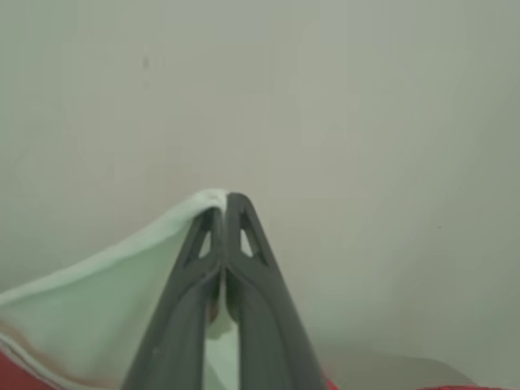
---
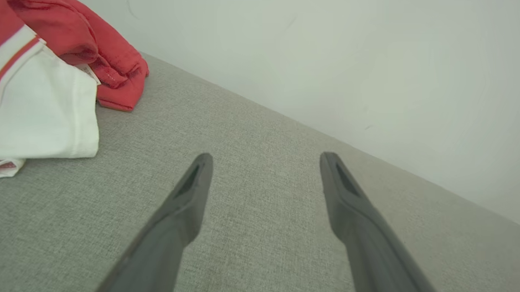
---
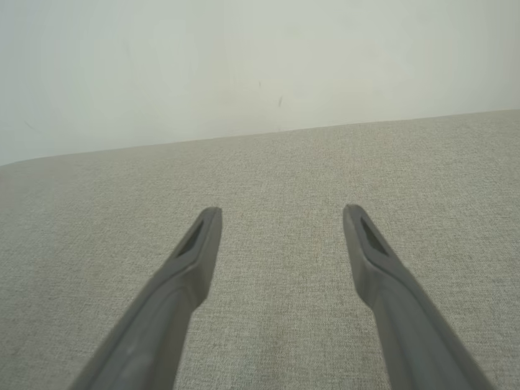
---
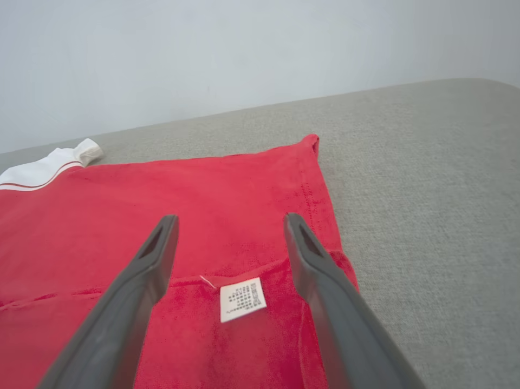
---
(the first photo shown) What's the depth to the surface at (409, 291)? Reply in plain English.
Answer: Estimated at 78.0 cm.
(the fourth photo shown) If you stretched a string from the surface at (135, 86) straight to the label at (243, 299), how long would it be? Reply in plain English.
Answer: It's about 58.5 cm.
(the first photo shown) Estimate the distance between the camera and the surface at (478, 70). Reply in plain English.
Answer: Roughly 63.4 cm from the viewpoint.
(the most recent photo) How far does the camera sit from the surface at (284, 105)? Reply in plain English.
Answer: Close to 41.1 cm.
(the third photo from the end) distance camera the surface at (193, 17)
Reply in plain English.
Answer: About 57.4 cm from the camera.
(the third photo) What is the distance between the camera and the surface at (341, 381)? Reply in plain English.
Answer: 15.3 cm.
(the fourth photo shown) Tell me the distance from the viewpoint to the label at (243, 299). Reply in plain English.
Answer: Approximately 16.3 cm.
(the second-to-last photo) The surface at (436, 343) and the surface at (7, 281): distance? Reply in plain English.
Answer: It comes to 34.0 cm.
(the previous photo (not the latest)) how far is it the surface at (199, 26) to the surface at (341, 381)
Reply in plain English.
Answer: Just about 59.2 cm.
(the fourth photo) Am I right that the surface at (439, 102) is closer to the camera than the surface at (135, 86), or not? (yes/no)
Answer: Yes
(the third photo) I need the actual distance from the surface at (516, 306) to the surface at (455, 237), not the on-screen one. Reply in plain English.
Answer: Somewhere around 6.0 cm.
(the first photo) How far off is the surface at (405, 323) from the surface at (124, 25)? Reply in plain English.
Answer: Around 74.4 cm.
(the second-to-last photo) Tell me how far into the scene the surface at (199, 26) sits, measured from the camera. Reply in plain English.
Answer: That's 56.5 cm.
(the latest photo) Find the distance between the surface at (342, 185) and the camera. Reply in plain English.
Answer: The depth is 24.1 cm.
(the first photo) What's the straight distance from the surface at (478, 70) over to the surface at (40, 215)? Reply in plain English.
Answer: It's about 67.4 cm.
